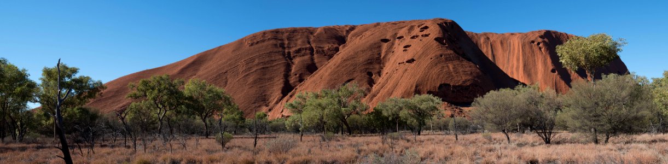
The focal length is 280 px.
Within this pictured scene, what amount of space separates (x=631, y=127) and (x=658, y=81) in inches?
963

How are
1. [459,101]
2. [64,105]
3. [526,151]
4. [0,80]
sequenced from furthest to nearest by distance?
[459,101] → [64,105] → [0,80] → [526,151]

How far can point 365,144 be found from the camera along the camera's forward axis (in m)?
20.0

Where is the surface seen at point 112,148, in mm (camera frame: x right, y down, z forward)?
(-15869, 4761, 20281)

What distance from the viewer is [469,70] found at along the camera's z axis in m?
69.8

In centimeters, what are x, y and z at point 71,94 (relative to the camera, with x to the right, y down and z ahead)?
(-2796, 131, 3016)

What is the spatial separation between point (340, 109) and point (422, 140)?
49.5 ft

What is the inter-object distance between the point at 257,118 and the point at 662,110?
6439cm

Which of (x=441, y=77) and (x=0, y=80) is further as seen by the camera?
(x=441, y=77)

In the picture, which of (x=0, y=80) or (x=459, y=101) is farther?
(x=459, y=101)

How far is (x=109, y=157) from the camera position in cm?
1480

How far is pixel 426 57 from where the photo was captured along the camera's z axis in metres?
76.2

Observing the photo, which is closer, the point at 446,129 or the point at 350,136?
the point at 350,136

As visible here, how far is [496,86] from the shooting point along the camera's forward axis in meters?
74.6

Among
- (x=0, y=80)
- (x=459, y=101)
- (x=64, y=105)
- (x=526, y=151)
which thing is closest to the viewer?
(x=526, y=151)

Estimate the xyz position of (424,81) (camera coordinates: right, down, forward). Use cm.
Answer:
(2160, -7, 6775)

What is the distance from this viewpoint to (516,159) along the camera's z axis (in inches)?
453

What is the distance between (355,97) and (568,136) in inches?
1880

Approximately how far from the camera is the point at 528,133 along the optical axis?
32469 millimetres

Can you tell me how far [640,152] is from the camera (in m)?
11.2

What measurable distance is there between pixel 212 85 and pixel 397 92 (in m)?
41.8

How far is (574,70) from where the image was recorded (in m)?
28.4

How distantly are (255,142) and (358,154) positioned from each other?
23.8 ft
